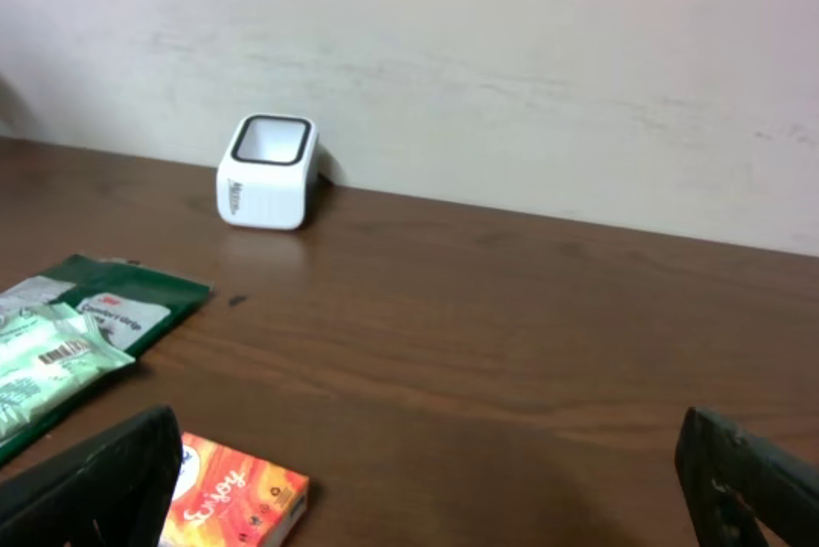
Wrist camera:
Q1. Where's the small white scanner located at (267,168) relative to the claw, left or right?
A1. Left.

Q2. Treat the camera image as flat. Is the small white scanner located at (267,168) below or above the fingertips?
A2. Above.

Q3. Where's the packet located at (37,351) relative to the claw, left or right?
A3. Left.

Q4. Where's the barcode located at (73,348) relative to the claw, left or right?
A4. Left.

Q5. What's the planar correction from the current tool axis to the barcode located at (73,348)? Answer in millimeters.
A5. 210 mm to the left, 93 mm down.

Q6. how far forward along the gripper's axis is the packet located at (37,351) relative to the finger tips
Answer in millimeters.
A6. 165 mm.

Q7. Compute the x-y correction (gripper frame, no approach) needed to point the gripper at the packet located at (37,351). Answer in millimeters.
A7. 225 mm to the left, 89 mm down.

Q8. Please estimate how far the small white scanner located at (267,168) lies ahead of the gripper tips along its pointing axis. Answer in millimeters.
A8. 407 mm.

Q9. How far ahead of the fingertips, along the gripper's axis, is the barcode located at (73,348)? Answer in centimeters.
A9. 17.4 cm.

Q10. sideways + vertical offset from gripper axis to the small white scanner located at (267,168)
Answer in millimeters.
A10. 155 mm to the left, 38 mm down.

